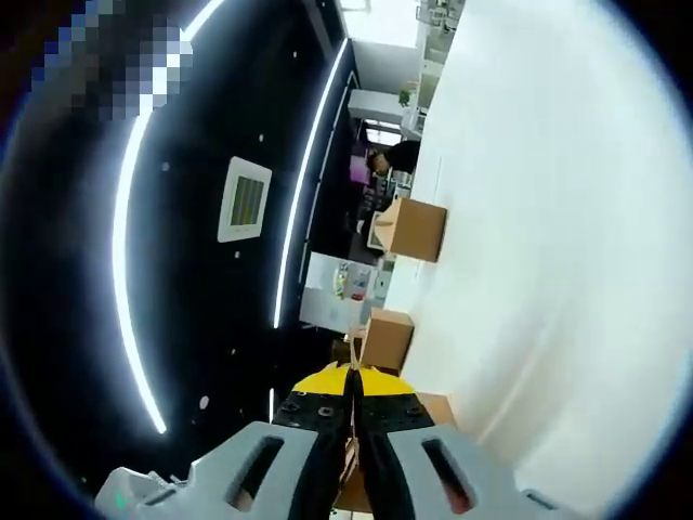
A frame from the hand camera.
**Question:** The person at pixel (395, 160) is how far from the camera? Report lengths in centimetres. Use a full sentence.
**Answer:** The camera is separated from the person at pixel (395, 160) by 224.8 cm.

**Question:** Find the distance between the person at pixel (395, 160) and the white table at pixel (541, 217). Report lengths in centimetres. Use a full sentence.
**Answer:** A string stretched from the person at pixel (395, 160) to the white table at pixel (541, 217) would measure 240.4 cm.

**Question:** Along the viewing direction, how far away is the white table at pixel (541, 217)? Report lengths in centimetres. Use a full sentence.
**Answer:** Relative to the camera, the white table at pixel (541, 217) sits at a depth of 11.0 cm.

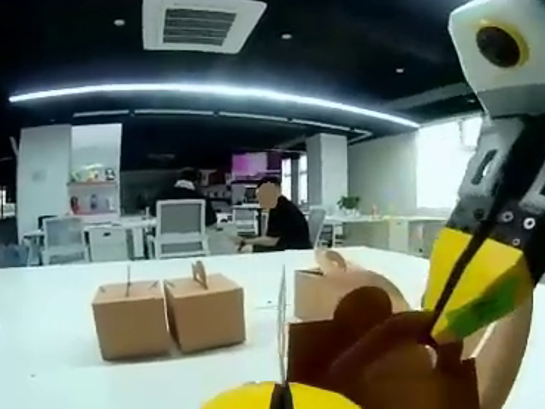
**Question:** The spot at pixel (350, 129) is how far from the camera? Report lengths in centimetres. Use a full sentence.
**Answer:** The camera is separated from the spot at pixel (350, 129) by 585.7 cm.

**Question:** Find the distance between the spot at pixel (53, 201) and the spot at pixel (361, 78). Report lengths in centimetres. Use a full sentence.
**Answer:** A string stretched from the spot at pixel (53, 201) to the spot at pixel (361, 78) would measure 490.4 cm.

**Question:** Along the viewing direction, how far away is the spot at pixel (361, 78)? Report lengths in centimetres. Use a full sentence.
**Answer:** Relative to the camera, the spot at pixel (361, 78) sits at a depth of 368.7 cm.

